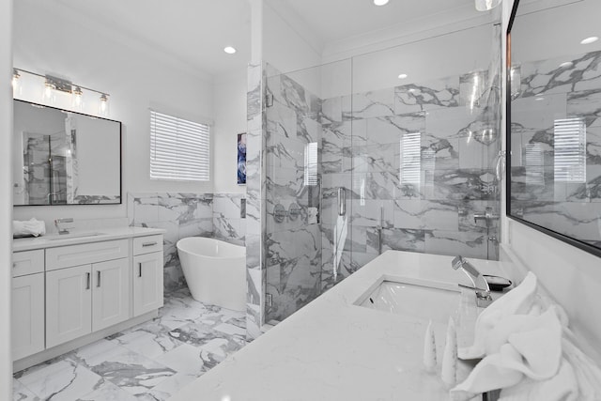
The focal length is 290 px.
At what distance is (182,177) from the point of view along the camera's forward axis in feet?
12.4

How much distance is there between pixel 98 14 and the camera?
9.04 feet

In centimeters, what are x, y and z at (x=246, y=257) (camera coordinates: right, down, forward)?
(-47, 50, 252)

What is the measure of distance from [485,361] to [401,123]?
7.07 ft

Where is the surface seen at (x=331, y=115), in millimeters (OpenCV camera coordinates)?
(274, -759, 2619)

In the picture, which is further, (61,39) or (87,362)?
(61,39)

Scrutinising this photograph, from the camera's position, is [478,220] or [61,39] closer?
[478,220]

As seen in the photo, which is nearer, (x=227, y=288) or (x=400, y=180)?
(x=400, y=180)

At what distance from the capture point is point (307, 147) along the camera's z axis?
257cm

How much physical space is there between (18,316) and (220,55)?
3.12 meters

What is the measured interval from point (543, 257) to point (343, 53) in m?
2.91

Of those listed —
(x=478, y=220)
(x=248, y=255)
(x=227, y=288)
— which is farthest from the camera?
(x=227, y=288)

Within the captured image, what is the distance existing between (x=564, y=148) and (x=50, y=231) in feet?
11.1

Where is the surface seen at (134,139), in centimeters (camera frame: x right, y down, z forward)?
(-184, -68, 324)

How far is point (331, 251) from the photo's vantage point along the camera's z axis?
258cm

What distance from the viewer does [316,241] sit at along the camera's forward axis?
2.61 meters

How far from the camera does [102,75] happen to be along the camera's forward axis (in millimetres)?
2928

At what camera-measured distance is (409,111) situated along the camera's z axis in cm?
235

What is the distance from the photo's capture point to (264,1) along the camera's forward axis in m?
2.35

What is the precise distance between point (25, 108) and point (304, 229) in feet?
8.26

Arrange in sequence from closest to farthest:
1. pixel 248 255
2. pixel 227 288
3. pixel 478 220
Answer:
pixel 478 220, pixel 248 255, pixel 227 288

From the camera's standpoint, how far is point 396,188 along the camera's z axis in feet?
7.68

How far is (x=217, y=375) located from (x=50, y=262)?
2224 mm
